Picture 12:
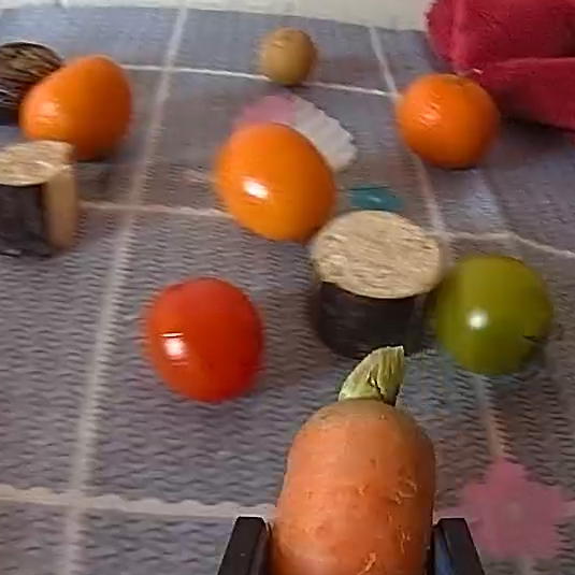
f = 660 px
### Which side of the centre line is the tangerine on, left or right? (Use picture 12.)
right

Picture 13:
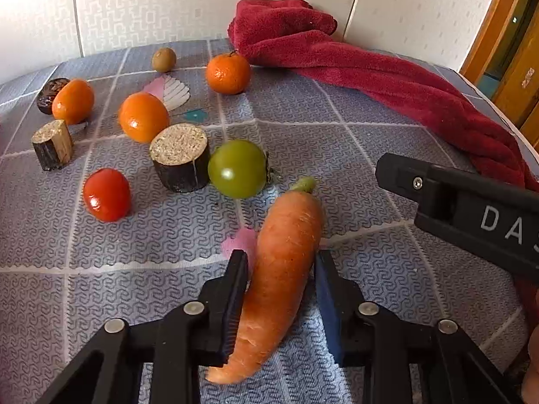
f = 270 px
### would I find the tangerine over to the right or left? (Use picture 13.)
left

